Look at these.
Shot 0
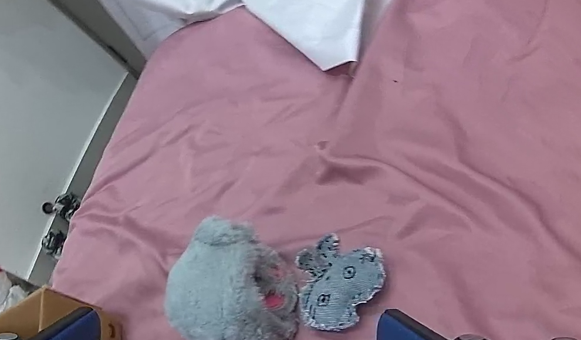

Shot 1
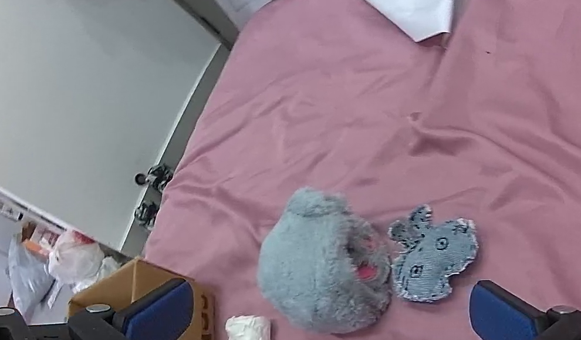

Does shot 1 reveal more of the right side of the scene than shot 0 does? no
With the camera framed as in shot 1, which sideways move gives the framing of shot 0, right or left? right
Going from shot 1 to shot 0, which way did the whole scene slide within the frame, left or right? left
